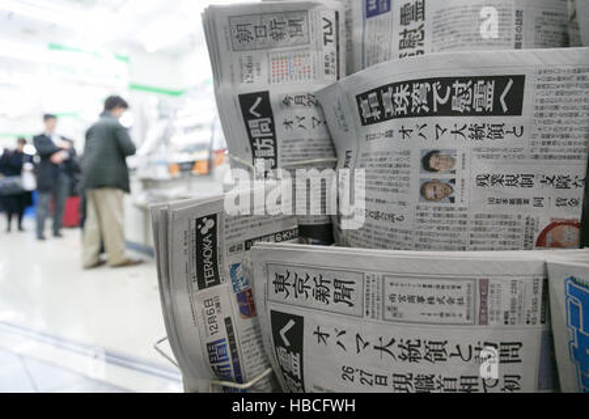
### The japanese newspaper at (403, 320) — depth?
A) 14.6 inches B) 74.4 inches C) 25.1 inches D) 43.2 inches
A

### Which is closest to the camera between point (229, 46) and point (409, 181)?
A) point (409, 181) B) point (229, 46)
A

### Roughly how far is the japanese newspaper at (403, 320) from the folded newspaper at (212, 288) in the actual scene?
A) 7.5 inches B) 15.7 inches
A

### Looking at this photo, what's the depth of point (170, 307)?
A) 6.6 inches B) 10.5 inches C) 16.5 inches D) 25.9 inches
C

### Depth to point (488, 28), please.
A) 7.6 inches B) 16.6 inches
B

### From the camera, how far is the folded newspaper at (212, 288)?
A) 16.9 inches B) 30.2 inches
A

